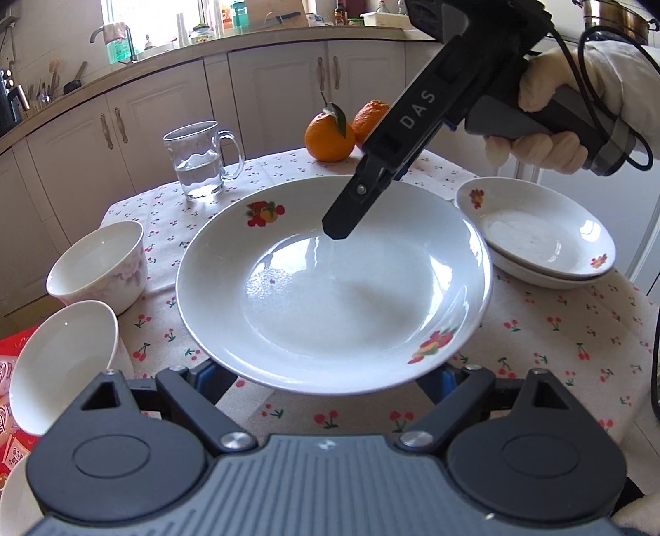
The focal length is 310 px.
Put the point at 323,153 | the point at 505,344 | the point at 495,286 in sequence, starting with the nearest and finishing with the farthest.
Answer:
the point at 505,344 < the point at 495,286 < the point at 323,153

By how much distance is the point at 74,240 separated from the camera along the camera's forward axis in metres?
0.933

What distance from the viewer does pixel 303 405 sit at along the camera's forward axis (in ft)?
0.552

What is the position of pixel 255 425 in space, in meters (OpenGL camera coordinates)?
(-0.042, -0.086, -0.160)

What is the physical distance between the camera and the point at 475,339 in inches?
7.61

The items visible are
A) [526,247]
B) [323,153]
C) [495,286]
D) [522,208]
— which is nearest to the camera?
[495,286]

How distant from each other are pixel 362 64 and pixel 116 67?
3.759 feet

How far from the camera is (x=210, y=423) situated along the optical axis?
2.57 inches

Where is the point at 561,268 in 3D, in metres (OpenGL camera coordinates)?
(0.221, 0.008, -0.227)

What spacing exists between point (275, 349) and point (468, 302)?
96mm

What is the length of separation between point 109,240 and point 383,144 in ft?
0.917

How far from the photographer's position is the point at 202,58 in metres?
0.792

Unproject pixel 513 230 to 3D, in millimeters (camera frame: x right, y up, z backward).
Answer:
(192, 49, -272)

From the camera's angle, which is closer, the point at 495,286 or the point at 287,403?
the point at 287,403

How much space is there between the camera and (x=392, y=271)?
0.616ft

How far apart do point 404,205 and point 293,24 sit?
4.950 ft

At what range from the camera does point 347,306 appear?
0.564ft

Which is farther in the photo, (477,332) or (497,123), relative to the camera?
(477,332)

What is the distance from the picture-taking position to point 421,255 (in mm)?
191

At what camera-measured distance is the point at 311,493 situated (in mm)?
44

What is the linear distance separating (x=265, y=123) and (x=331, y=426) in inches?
44.75

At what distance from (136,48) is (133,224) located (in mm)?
1458

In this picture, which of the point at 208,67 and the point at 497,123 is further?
the point at 208,67
